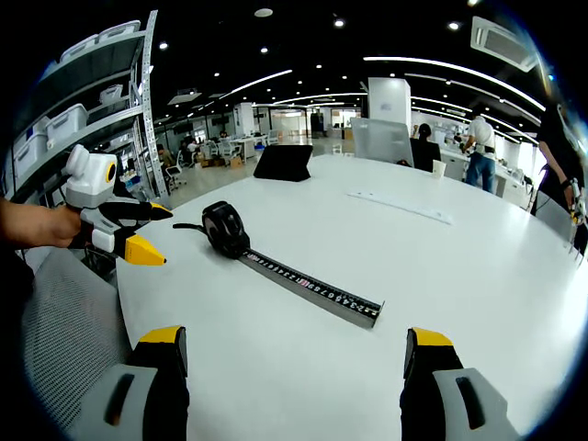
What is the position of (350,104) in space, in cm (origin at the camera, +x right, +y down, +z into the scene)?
(151.0, -364.9, 444.3)

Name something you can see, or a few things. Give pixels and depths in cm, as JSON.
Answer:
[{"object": "case", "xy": [225, 229], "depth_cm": 28.8}]

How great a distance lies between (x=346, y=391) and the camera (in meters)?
0.130

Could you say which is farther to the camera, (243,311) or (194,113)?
(194,113)

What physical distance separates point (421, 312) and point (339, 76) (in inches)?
209.62

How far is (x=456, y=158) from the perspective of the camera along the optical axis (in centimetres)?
189.5

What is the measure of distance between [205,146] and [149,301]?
18.172 feet

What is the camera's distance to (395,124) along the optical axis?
1.021m

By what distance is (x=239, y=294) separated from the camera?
0.243 m

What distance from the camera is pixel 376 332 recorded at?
182 mm

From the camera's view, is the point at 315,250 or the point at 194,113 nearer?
the point at 315,250

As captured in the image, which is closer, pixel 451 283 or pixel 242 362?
pixel 242 362

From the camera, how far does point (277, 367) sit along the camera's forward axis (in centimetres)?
15.7

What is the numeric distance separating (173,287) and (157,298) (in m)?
0.033

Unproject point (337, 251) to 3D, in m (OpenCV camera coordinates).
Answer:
(0.066, 0.028, 0.309)

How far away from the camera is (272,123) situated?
4.949 meters

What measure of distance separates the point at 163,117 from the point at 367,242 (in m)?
6.565

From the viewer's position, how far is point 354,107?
4421mm
